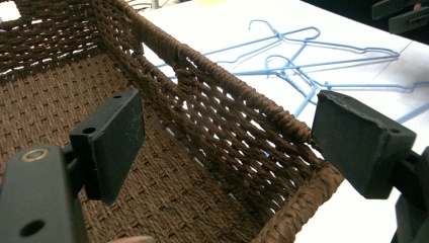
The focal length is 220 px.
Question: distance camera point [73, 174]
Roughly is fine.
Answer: 65mm

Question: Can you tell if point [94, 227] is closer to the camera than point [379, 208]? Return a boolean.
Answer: true

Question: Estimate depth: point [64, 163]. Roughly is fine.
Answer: 61mm

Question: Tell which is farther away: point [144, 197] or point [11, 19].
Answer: point [11, 19]

